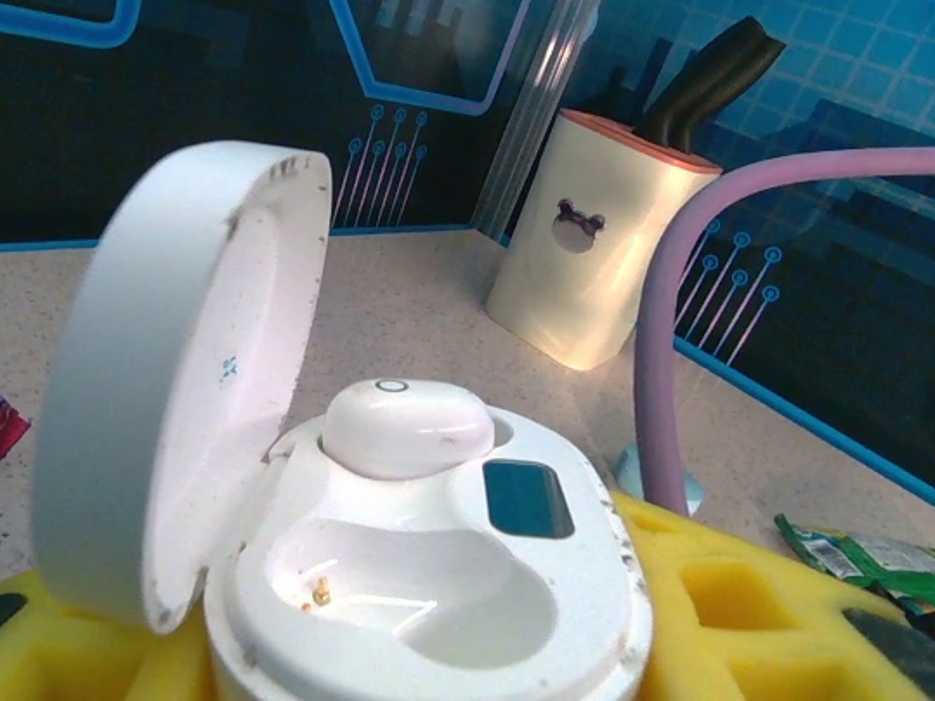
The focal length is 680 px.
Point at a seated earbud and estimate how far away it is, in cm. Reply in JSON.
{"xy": [391, 431], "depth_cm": 7.5}
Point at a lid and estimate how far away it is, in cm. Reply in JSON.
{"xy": [183, 344], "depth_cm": 4.4}
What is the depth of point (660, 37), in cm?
79.7
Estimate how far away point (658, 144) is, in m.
0.591
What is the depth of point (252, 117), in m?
0.611
